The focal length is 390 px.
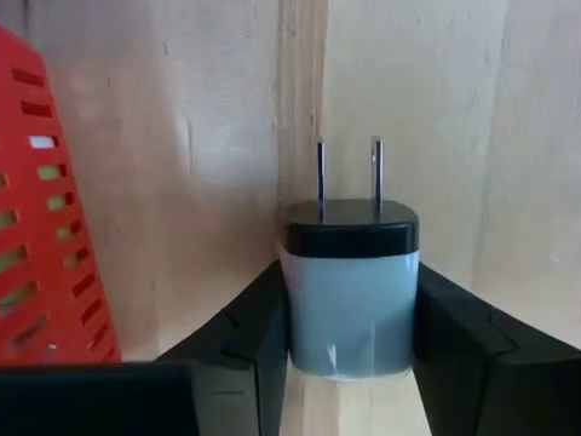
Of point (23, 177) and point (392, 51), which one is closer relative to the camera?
point (23, 177)

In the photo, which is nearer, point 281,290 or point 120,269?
point 281,290

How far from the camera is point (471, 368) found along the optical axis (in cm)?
6.4

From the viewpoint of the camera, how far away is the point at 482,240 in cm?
10.7

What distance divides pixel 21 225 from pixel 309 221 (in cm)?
5.4

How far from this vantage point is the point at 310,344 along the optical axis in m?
0.082

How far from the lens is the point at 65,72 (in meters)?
0.107

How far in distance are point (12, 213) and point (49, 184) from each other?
0.046ft

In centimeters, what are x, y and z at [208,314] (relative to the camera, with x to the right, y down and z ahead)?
(-2.4, 2.8, 11.8)

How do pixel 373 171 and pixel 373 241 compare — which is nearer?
pixel 373 241

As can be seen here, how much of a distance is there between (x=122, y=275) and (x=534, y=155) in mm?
120

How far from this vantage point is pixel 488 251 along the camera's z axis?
108 millimetres

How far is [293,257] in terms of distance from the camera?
0.081 metres

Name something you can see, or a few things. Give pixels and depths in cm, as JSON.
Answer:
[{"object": "grey plug adapter", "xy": [351, 285], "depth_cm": 7.9}]

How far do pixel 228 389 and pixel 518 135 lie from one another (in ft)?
0.315

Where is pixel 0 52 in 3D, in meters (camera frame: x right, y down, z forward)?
(-0.055, -0.031, 0.078)

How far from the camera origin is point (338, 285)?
0.259 feet

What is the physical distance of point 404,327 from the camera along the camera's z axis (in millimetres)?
82
